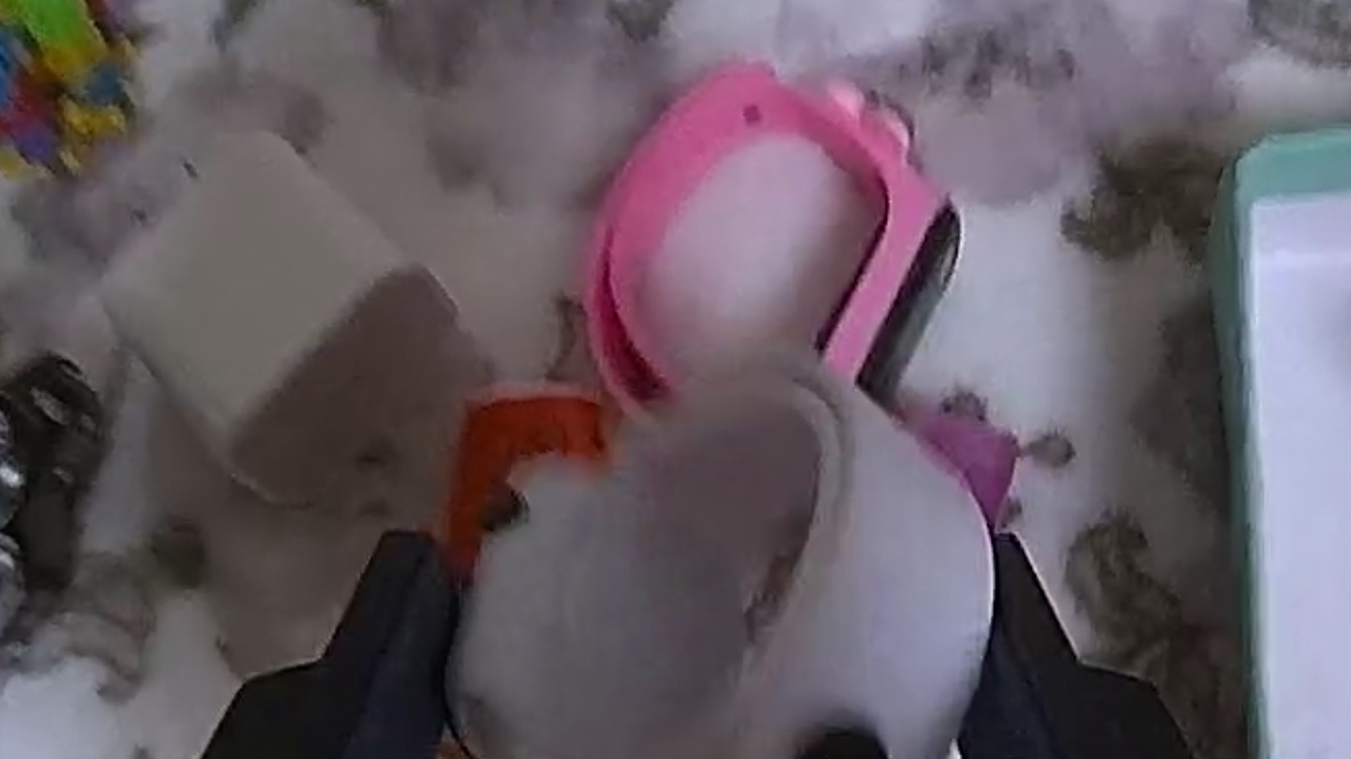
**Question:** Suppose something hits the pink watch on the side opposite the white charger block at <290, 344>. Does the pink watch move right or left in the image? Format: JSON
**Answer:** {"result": "left"}

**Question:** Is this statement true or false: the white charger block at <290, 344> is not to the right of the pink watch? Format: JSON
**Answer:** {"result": "true"}

